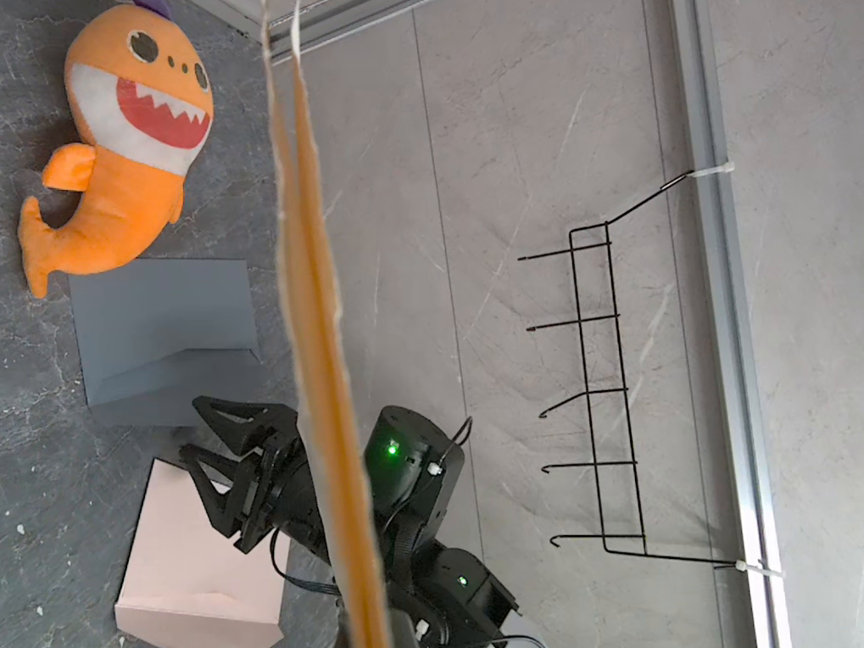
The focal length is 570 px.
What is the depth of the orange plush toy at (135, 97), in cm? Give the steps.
True size: about 21.8 cm
Edges: (85, 273), (164, 1)
Apparent size = sqrt((164 - 85)^2 + (273 - 1)^2) = 283 px
Distance = focal length * true size / apparent size = 570 * 21.8 / 283 = 43.9 cm
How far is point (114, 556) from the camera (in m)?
0.459
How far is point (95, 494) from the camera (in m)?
0.450
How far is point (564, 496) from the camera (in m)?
0.674
